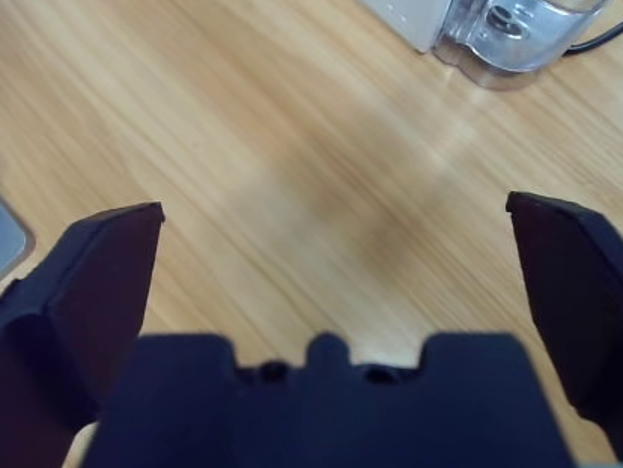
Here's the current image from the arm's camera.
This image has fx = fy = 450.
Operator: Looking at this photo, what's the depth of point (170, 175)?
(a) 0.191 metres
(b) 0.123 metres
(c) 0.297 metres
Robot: (c) 0.297 metres
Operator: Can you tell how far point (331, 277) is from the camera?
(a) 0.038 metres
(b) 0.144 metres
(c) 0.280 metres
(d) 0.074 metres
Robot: (c) 0.280 metres
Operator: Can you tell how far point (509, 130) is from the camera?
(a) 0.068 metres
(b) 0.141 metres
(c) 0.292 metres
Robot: (c) 0.292 metres
